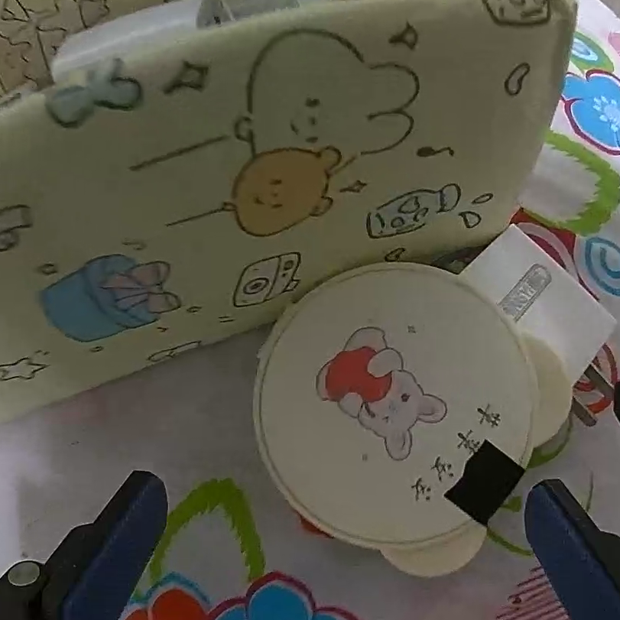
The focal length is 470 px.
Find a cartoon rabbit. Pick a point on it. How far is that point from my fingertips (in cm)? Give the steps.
Where the fingertips would meet: at (342, 468), depth ~ 13.1 cm
Cartoon rabbit: at (369, 384), depth ~ 11.8 cm
Ahead = object depth - fingertip depth = 11.8 - 13.1 = -1.3 cm
Right of the fingertips ~ 0.7 cm
Down from the fingertips ~ -2.5 cm
Total distance = sqrt(ahead**2 + right**2 + down**2) = sqrt((-1.3)**2 + 0.7**2 + (-2.5)**2) = 2.9 cm
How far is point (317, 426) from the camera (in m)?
0.12
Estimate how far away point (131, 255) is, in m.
0.08
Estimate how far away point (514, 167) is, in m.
0.10
